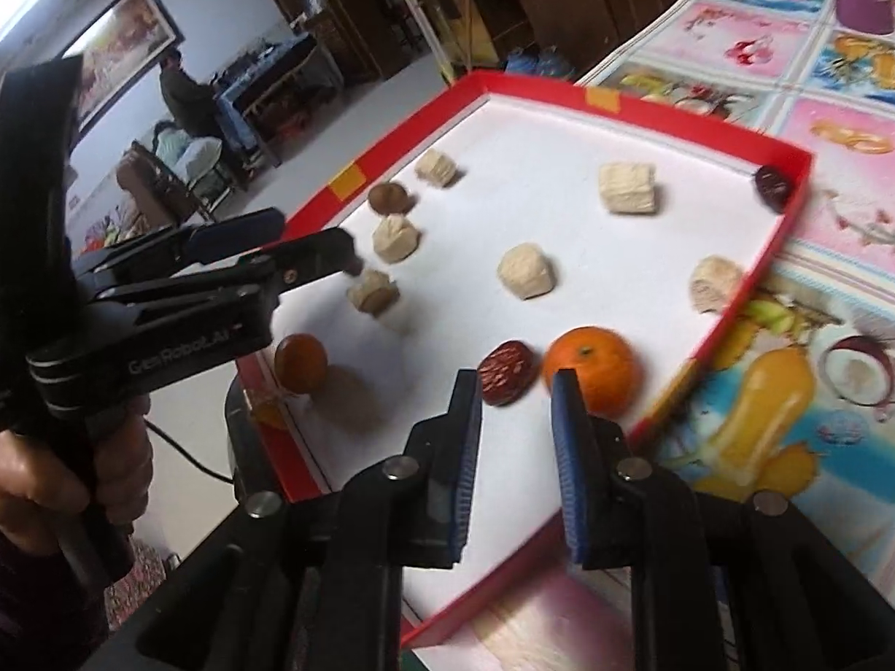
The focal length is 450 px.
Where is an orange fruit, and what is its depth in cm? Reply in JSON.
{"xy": [605, 362], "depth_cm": 14.3}
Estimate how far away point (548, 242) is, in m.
0.23
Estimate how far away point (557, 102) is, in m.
0.29
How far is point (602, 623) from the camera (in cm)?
11.2
